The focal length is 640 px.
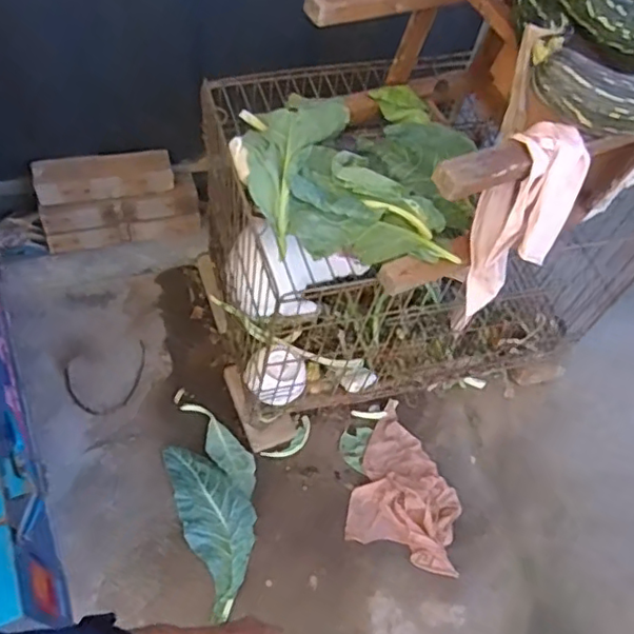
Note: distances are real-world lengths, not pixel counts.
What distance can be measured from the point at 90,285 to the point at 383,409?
70.0 centimetres

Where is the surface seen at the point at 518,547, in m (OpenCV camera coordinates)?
(0.394, 0.449, 1.245)

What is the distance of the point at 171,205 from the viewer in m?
1.353

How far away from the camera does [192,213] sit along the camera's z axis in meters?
1.379

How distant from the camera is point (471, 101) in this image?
43.23 inches

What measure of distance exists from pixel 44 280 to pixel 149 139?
0.383 meters

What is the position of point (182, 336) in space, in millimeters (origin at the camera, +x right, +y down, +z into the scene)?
(-296, 43, 1407)

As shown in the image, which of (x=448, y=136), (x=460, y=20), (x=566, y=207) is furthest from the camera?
(x=460, y=20)

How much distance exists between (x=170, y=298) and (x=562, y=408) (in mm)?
899

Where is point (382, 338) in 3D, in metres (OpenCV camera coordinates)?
(0.128, 0.042, 1.244)

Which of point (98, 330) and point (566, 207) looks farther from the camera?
point (98, 330)

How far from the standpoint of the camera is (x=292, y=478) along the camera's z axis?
128.6 cm

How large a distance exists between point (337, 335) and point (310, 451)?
263 millimetres

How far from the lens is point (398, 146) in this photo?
103.4 centimetres

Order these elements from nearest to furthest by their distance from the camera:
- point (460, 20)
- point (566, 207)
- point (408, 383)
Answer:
point (566, 207) → point (460, 20) → point (408, 383)

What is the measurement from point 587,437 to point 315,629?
683 mm

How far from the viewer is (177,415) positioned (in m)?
1.333

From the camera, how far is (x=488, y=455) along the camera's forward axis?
1.312 meters

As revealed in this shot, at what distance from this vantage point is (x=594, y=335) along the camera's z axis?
1439 millimetres

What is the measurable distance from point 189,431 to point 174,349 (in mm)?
191

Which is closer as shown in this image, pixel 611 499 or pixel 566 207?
pixel 566 207

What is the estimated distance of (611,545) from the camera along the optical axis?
4.211 feet

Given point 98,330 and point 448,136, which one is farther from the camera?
point 98,330
